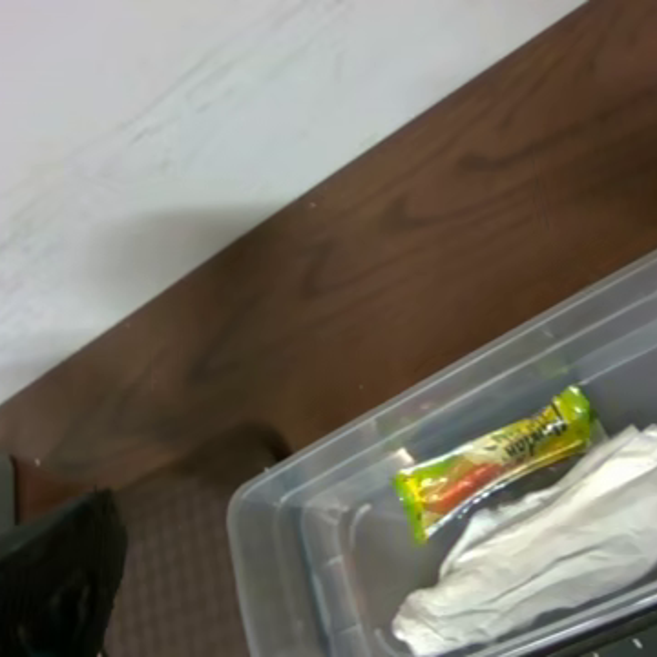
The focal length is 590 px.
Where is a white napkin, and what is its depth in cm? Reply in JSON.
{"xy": [550, 550], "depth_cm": 32.9}
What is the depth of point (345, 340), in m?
0.47
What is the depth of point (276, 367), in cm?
49.7
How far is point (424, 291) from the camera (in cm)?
45.2
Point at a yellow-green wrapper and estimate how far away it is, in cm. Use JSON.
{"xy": [453, 480], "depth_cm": 36.2}
